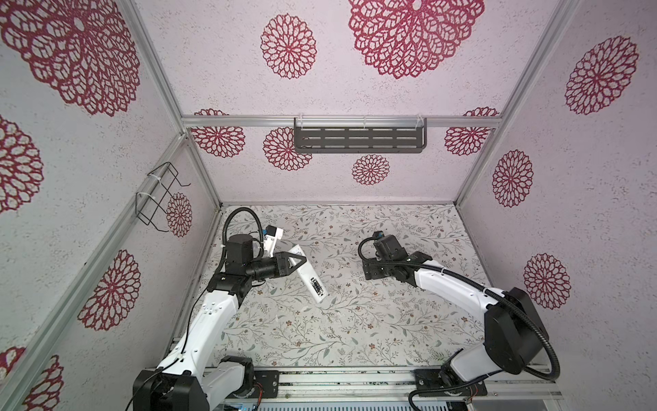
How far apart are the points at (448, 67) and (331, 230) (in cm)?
72.5
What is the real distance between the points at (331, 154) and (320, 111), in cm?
19.2
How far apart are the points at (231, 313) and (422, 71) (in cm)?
91.0
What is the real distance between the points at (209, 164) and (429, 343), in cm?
110.1
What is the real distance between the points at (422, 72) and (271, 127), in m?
0.563
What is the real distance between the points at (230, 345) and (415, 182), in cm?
101.6
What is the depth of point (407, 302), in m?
0.923
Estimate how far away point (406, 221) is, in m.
1.169
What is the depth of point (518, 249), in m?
0.905
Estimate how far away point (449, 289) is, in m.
0.537
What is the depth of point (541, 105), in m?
0.807
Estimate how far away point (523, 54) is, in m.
0.800
